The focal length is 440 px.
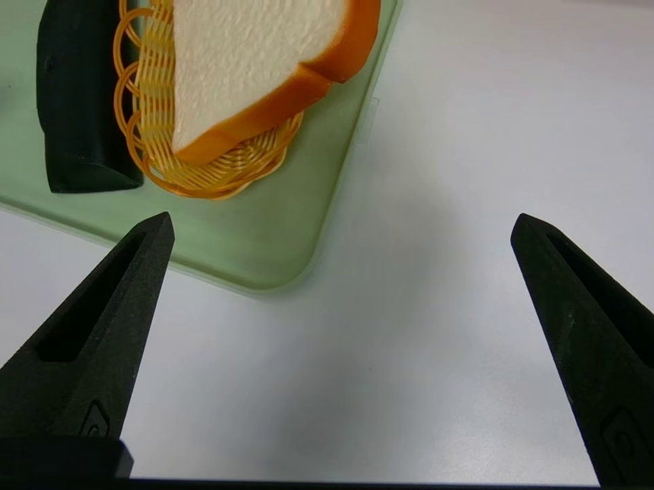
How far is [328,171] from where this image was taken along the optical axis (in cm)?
27.6

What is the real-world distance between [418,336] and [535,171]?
0.12 metres

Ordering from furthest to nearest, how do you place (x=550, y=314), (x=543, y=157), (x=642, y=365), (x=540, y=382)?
(x=543, y=157)
(x=540, y=382)
(x=550, y=314)
(x=642, y=365)

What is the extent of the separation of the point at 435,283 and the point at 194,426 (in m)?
0.17

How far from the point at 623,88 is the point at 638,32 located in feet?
0.12

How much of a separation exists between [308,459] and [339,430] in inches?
0.95

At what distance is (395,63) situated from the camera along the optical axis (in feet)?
0.93

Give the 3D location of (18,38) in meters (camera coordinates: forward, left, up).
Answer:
(0.344, 0.251, 0.168)

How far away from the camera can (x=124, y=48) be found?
0.851 feet

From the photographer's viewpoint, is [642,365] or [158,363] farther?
[158,363]

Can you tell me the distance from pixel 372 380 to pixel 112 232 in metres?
0.20

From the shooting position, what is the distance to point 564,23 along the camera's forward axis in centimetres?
27.1

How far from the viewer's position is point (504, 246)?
25.1cm

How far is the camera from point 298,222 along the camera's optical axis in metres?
0.27

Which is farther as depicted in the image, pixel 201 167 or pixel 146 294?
pixel 201 167

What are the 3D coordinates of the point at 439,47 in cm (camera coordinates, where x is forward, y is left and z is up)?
(28.1, -7.0, 12.4)

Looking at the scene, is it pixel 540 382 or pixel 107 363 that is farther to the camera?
pixel 540 382

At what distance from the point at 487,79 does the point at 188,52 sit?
180 millimetres

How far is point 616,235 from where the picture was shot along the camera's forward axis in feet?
0.80

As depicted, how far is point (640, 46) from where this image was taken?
0.26 metres

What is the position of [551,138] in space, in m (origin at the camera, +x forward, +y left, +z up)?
(0.259, -0.128, 0.061)

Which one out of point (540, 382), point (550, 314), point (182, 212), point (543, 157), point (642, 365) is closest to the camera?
point (642, 365)

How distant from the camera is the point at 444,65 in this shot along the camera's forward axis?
27.8 centimetres
